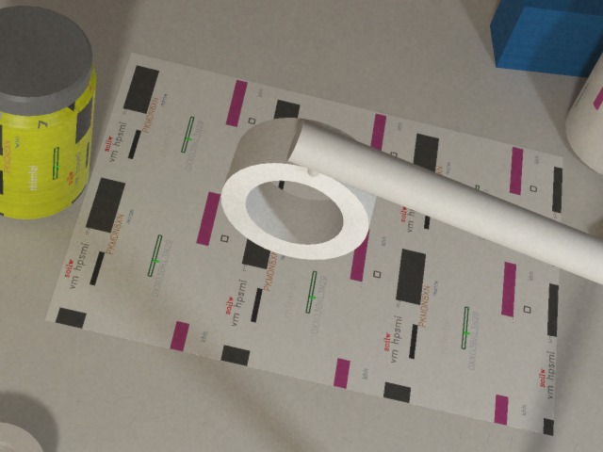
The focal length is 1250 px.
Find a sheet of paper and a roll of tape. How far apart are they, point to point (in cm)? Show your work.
Sheet of paper: at (306, 316), depth ≈ 73.0 cm
Roll of tape: at (284, 211), depth ≈ 41.4 cm
Offset in the image plane ≈ 5.9 cm
Depth offset = 73.0 - 41.4 = 31.6 cm
Straight-line distance = √(offset in the image plane² + depth offset²) = √(5.9² + 31.6²) = 32.1 cm
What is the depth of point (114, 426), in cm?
66.9
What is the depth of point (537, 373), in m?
0.738
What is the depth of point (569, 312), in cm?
76.8
